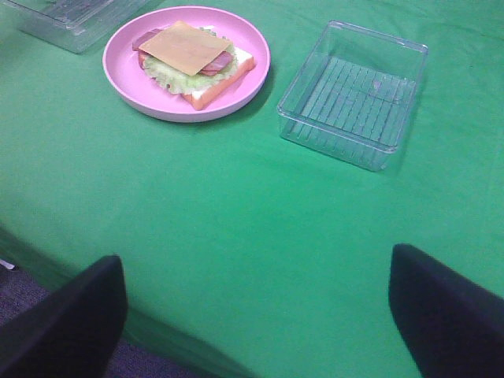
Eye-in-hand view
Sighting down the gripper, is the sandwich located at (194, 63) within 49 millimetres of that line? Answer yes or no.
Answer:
No
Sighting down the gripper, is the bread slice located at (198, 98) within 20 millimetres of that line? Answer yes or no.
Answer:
No
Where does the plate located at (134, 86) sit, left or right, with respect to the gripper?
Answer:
Left
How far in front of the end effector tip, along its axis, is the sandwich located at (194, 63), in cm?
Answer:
Roughly 39.5 centimetres
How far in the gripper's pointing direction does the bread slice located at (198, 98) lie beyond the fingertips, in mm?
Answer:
Roughly 363 millimetres
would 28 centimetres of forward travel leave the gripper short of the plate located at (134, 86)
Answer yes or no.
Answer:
Yes
